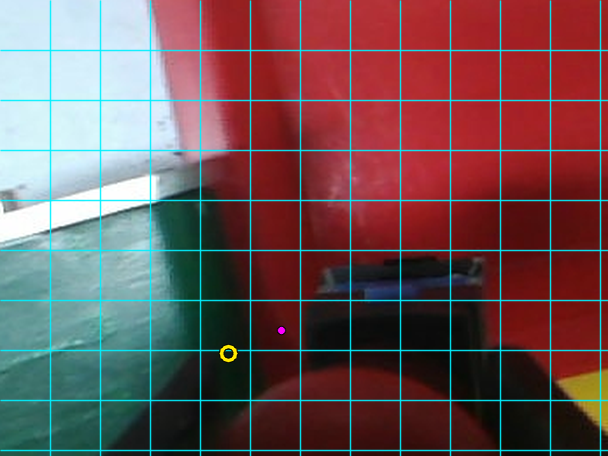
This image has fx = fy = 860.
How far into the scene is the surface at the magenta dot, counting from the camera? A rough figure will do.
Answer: About 214 millimetres.
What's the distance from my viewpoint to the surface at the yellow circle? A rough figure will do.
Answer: About 179 millimetres.
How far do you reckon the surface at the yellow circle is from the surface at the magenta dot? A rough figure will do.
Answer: About 37 millimetres.
